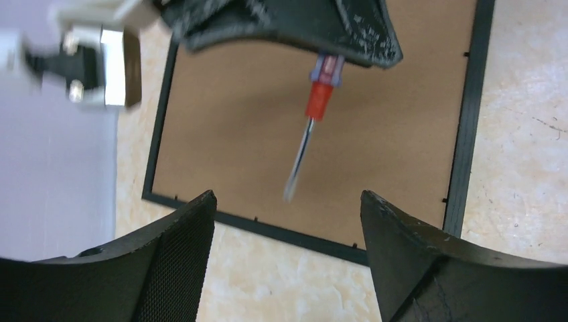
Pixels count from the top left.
Q1. Looking down the gripper's axis, how far ahead of the tips is the screwdriver, in centimetres? Just the number.
A1. 6.9

Q2. Is the gripper pointing at the screwdriver tightly enough, meaning within 1.6cm?
A2. No

